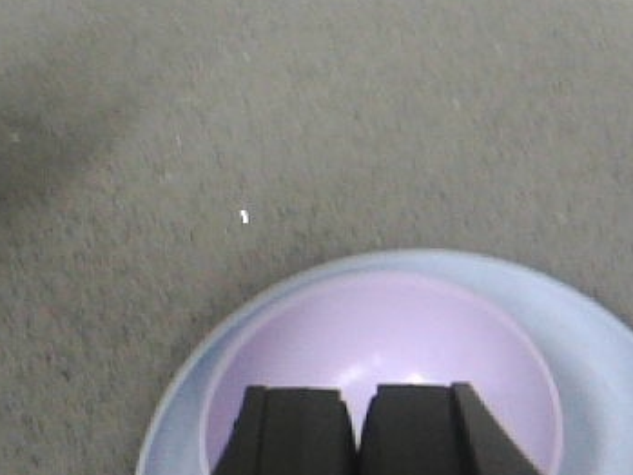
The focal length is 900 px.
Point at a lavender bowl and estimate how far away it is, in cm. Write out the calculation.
Position in the image: (363, 330)
Endpoints: (214, 369), (549, 376)
Size in the image = √((549 - 214)² + (376 - 369)²) = 335 px
True size ≈ 13.0 cm
Depth = focal length · true size / size in the image = 900 · 13.0 / 335 = 34.9 cm
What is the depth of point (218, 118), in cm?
54.9
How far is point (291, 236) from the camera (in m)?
0.48
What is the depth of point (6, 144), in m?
0.55
